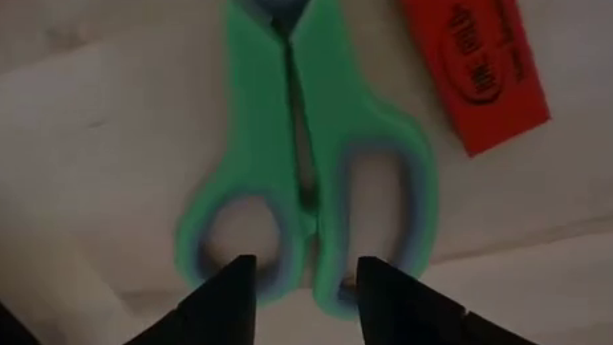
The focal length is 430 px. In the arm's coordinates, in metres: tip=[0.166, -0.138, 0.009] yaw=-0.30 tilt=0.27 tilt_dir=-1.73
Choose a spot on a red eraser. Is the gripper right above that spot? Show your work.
Red eraser: pixel (469, 47)
Spot straight below the gripper: (303, 220)
Error right in the picture ≈ 0.036 m
Error up in the picture ≈ 0.051 m
Picture right, in the arm's axes = (cos(yaw), sin(yaw)) = (cos(-0.30), sin(-0.30)) = (0.955, -0.296)
Picture up, in the arm's axes = (-sin(yaw), cos(yaw)) = (0.296, 0.955)
Move = error right × picture right + error up × picture up = 0.036 × (0.955, -0.296) + 0.051 × (0.296, 0.955) = (0.049, 0.038) m
Target = tip + move = (0.166, -0.138) + (0.049, 0.038) = (0.215, -0.100) m
Distance to move = √(0.049² + 0.038²) = 0.062 m
Lined up (within 0.02 m)? 0.062 ≥ 0.02, so no
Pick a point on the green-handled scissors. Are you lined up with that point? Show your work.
Green-handled scissors: pixel (296, 159)
Spot straight below the gripper: (303, 220)
Error right in the picture ≈ -0.003 m
Error up in the picture ≈ 0.020 m
Picture right, in the arm's axes = (cos(yaw), sin(yaw)) = (cos(-0.30), sin(-0.30)) = (0.955, -0.296)
Picture up, in the arm's axes = (-sin(yaw), cos(yaw)) = (0.296, 0.955)
Move = error right × picture right + error up × picture up = -0.003 × (0.955, -0.296) + 0.020 × (0.296, 0.955) = (0.003, 0.020) m
Target = tip + move = (0.166, -0.138) + (0.003, 0.020) = (0.169, -0.118) m
Distance to move = √(0.003² + 0.020²) = 0.02022 m
Lined up (within 0.02 m)? 0.02022 ≥ 0.02, so no
